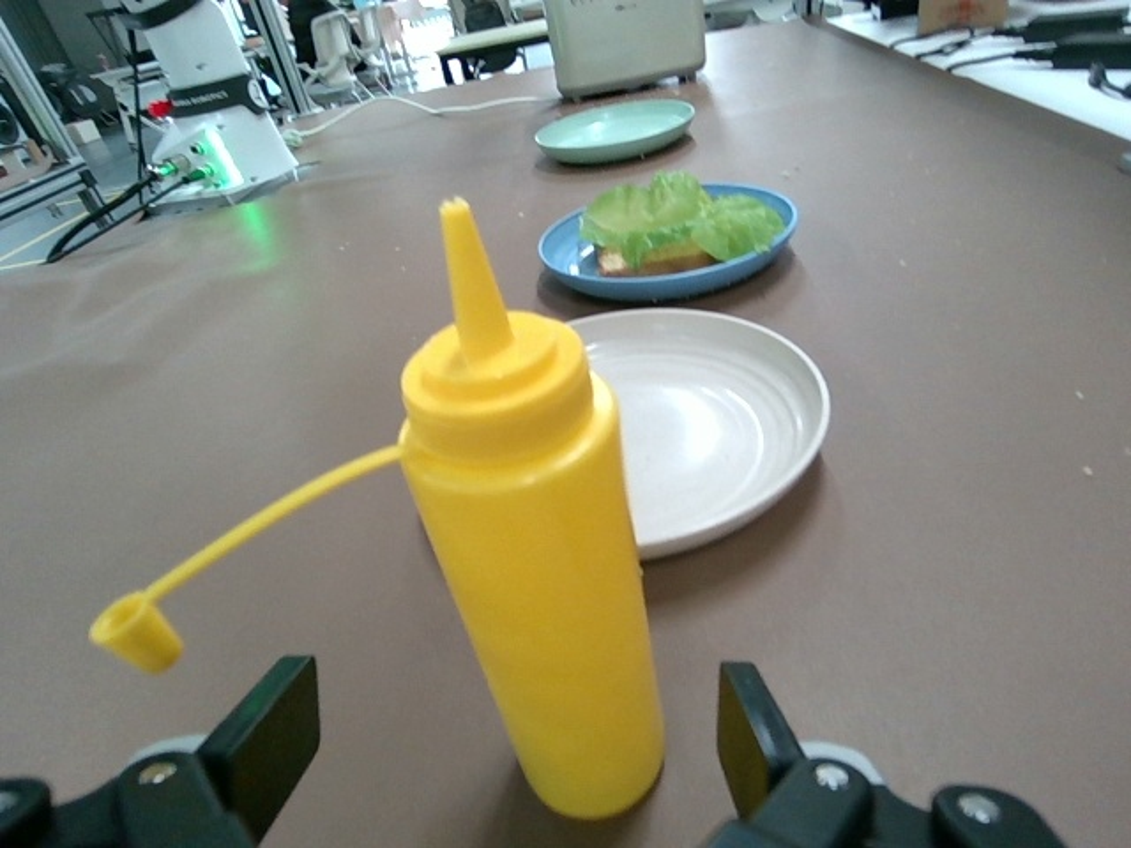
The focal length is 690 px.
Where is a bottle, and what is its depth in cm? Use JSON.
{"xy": [513, 467], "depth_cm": 12.6}
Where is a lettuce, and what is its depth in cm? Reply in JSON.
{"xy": [633, 219], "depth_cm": 52.3}
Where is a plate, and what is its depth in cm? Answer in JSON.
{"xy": [725, 401], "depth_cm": 35.8}
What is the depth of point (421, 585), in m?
0.297
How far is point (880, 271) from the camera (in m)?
0.464
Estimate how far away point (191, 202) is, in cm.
100.2
